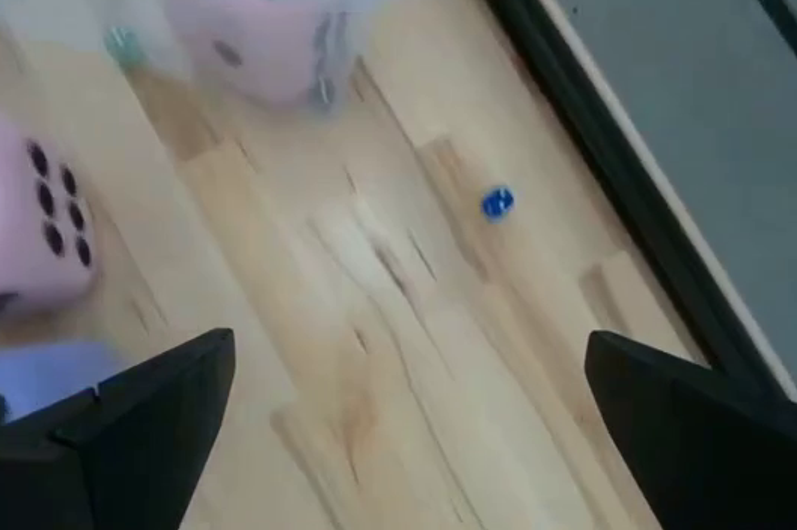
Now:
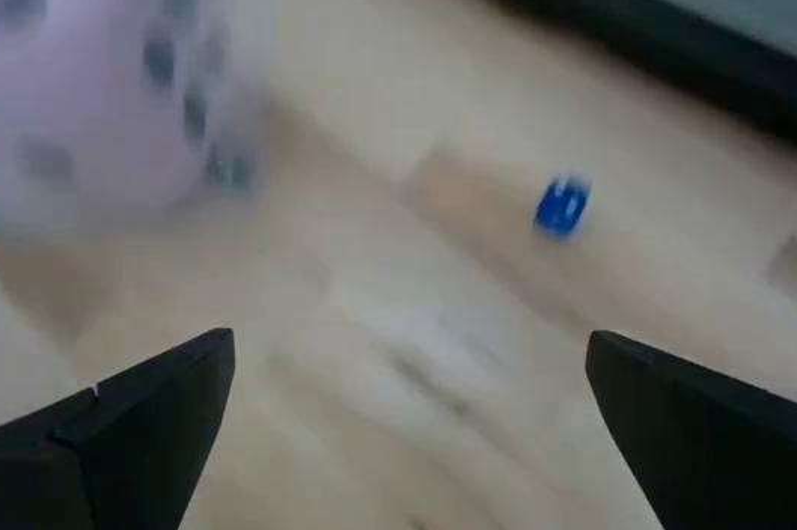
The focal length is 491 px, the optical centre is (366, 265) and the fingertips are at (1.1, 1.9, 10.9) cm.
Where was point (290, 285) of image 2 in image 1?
[333, 184]
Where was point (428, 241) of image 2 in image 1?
[421, 192]
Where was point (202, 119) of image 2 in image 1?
[324, 52]
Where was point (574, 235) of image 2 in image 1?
[498, 221]
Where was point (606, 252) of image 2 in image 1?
[510, 238]
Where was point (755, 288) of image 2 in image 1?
[571, 286]
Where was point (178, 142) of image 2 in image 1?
[303, 62]
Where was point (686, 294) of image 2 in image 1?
[537, 275]
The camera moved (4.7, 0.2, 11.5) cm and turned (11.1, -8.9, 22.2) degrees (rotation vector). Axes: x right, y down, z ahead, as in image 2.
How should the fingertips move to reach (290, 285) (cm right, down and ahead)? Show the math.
Match in image 1: (333, 184)
Lens distortion: small
Without the rotation = (333, 184) rotated by (-11.1, 8.9, -22.2) degrees = (398, 281)
Shift in x = 398 - 290 = 108 px
Pixels from centre = 398 - 366 = 32 px
Depth = (focal length * move right - pixels from centre * move ahead) / shift = (491 * 4.7 - 32 * 11.5) / 108 = (2307.7 - 368) / 108 = 1939.7 / 108 = 18.0 cm
Right of the camera = (x - centre x) * depth / focal length = (290 - 366) * 18.0 / 491 = -2.8 cm
Down from the camera = (y - centre y) * depth / focal length = (285 - 265) * 18.0 / 491 = 0.7 cm
Offset = (right, down, depth) - fingertips = (-2.8, 0.7, 18.0) - (1.1, 1.9, 10.9) = (-3.9, -1.2, 7.1) cm
Between the fingers? no
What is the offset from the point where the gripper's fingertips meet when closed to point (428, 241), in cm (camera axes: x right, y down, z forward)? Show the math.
Match in image 1: (421, 192)
Lens distortion: small
Without the rotation = (421, 192) rotated by (-11.1, 8.9, -22.2) degrees = (483, 255)
Shift in x = 483 - 428 = 55 px
Pixels from centre = 483 - 366 = 117 px
Depth = (focal length * move right - pixels from centre * move ahead) / shift = (491 * 4.7 - 117 * 11.5) / 55 = (2307.7 - 1345.5) / 55 = 962.2 / 55 = 17.5 cm
Right of the camera = (x - centre x) * depth / focal length = (428 - 366) * 17.5 / 491 = 2.2 cm
Down from the camera = (y - centre y) * depth / focal length = (241 - 265) * 17.5 / 491 = -0.9 cm
Offset = (right, down, depth) - fingertips = (2.2, -0.9, 17.5) - (1.1, 1.9, 10.9) = (1.1, -2.8, 6.6) cm
Between the fingers? no
